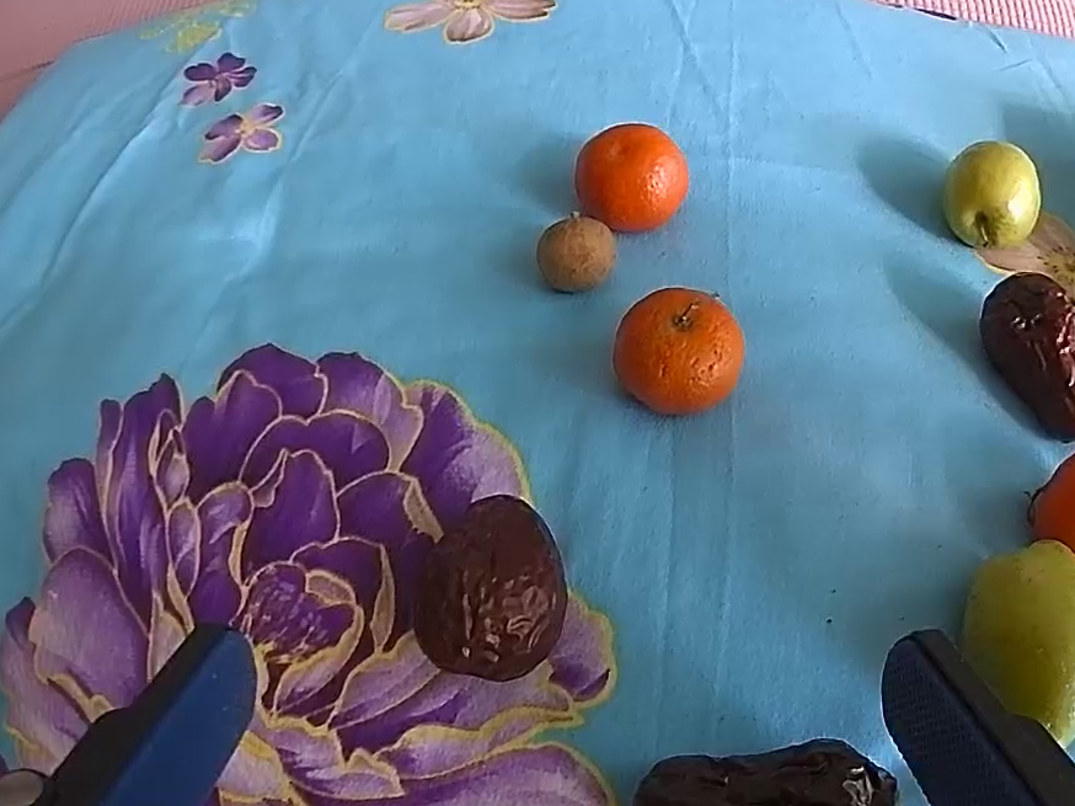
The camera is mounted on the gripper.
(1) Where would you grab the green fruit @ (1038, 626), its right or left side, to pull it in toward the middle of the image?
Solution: Left.
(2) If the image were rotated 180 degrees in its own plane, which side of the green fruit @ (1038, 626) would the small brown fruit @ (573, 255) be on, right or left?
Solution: Right.
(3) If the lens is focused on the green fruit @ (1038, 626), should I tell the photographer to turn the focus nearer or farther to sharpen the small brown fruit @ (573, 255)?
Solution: Farther.
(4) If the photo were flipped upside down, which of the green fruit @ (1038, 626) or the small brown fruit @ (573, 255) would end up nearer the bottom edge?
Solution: The small brown fruit.
